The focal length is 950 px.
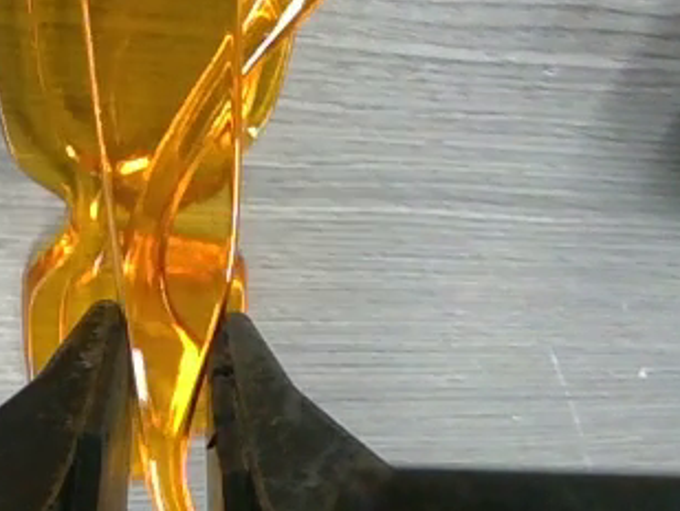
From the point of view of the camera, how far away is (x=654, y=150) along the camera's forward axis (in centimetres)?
19.5

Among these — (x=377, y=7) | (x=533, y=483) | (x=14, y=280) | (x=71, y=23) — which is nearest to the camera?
(x=533, y=483)

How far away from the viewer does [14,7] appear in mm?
119

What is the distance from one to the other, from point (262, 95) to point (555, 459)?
0.18 m

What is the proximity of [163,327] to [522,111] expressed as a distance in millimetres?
79

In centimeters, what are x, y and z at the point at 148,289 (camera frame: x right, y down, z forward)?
(-2.8, 0.5, 13.6)

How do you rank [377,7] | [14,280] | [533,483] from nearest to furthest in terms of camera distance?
[533,483], [377,7], [14,280]

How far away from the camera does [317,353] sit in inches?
8.45

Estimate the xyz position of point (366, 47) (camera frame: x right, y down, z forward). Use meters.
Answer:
(0.004, -0.034, 0.156)

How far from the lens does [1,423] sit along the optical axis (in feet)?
0.30

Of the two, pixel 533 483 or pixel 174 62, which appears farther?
pixel 174 62

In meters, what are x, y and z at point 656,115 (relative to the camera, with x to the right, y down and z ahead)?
(0.058, -0.026, 0.188)

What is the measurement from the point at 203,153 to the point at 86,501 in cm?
6.6

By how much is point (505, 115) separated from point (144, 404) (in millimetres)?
83

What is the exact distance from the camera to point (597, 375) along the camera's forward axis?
253 millimetres

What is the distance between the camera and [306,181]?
0.574ft

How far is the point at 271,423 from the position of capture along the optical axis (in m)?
0.09

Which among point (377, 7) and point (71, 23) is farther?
point (377, 7)

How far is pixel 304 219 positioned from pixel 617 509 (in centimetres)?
14.8

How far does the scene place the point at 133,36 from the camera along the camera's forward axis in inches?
4.82

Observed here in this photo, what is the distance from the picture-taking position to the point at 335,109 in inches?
6.45

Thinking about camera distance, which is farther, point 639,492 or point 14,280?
point 14,280

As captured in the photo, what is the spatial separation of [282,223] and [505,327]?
0.07 m
